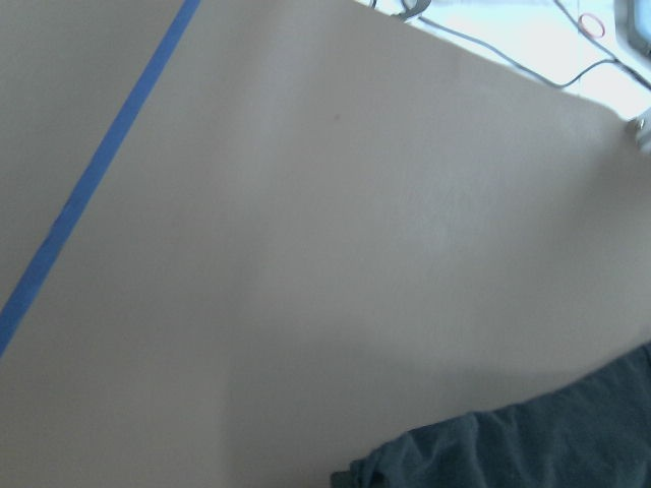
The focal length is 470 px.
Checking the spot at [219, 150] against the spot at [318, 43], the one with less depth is the spot at [219, 150].
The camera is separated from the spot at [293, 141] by 30.6 centimetres.
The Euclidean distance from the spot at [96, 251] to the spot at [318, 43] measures 21.4 centimetres.
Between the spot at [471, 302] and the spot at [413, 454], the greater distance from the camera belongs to the spot at [471, 302].
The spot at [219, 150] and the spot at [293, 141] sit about 4.8 centimetres from each other.
